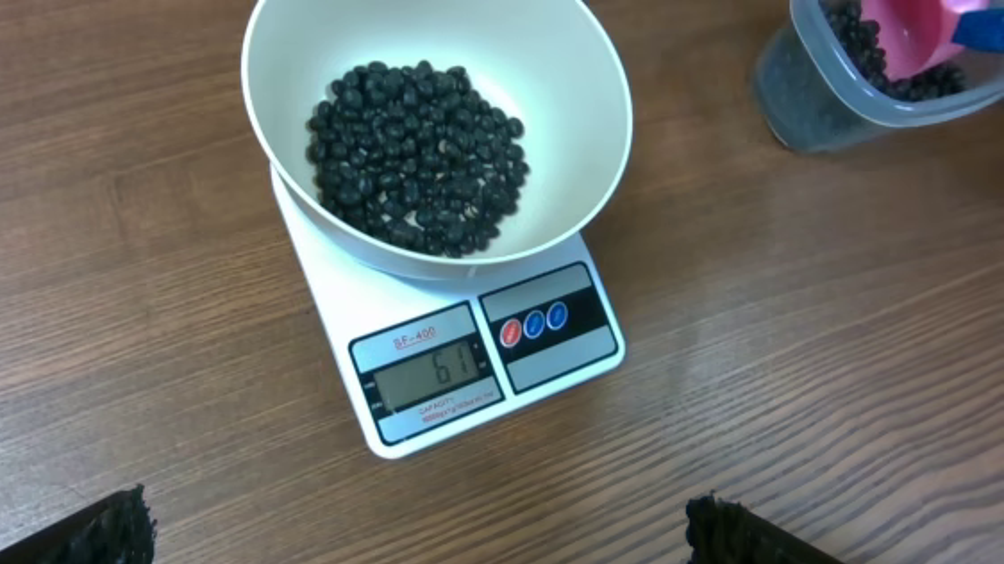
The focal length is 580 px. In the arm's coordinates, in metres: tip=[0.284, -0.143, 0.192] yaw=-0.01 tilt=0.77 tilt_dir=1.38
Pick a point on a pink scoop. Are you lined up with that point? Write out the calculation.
Pink scoop: at (910, 29)
Spot straight below the gripper: (361, 509)
Gap right in the picture ~ 0.319 m
Gap up in the picture ~ 0.284 m
Picture right, in the arm's axes = (cos(yaw), sin(yaw)) = (cos(-0.01), sin(-0.01)) = (1.000, -0.010)
Picture up, in the arm's axes = (-sin(yaw), cos(yaw)) = (0.010, 1.000)
Move = gap right * picture right + gap up * picture up = 0.319 * (1.000, -0.010) + 0.284 * (0.010, 1.000) = (0.322, 0.281) m
Goal = tip + move = (0.284, -0.143) + (0.322, 0.281) = (0.606, 0.138) m
Length of the move = sqrt(0.322**2 + 0.281**2) = 0.427 m
Lined up (within 0.02 m)? 0.427 >= 0.02, so no
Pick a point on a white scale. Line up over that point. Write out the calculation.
White scale: at (458, 348)
Spot straight below the gripper: (361, 509)
Gap right in the picture ~ 0.044 m
Gap up in the picture ~ 0.079 m
Picture right, in the arm's axes = (cos(yaw), sin(yaw)) = (cos(-0.01), sin(-0.01)) = (1.000, -0.010)
Picture up, in the arm's axes = (-sin(yaw), cos(yaw)) = (0.010, 1.000)
Move = gap right * picture right + gap up * picture up = 0.044 * (1.000, -0.010) + 0.079 * (0.010, 1.000) = (0.045, 0.079) m
Goal = tip + move = (0.284, -0.143) + (0.045, 0.079) = (0.329, -0.064) m
Length of the move = sqrt(0.045**2 + 0.079**2) = 0.091 m
Lined up to begin with (within 0.02 m)? 0.091 >= 0.02, so no
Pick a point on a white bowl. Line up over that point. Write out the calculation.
White bowl: at (533, 50)
Spot straight below the gripper: (361, 509)
Gap right in the picture ~ 0.074 m
Gap up in the picture ~ 0.226 m
Picture right, in the arm's axes = (cos(yaw), sin(yaw)) = (cos(-0.01), sin(-0.01)) = (1.000, -0.010)
Picture up, in the arm's axes = (-sin(yaw), cos(yaw)) = (0.010, 1.000)
Move = gap right * picture right + gap up * picture up = 0.074 * (1.000, -0.010) + 0.226 * (0.010, 1.000) = (0.076, 0.225) m
Goal = tip + move = (0.284, -0.143) + (0.076, 0.225) = (0.360, 0.082) m
Length of the move = sqrt(0.076**2 + 0.225**2) = 0.237 m
Lined up to begin with (within 0.02 m)? 0.237 >= 0.02, so no
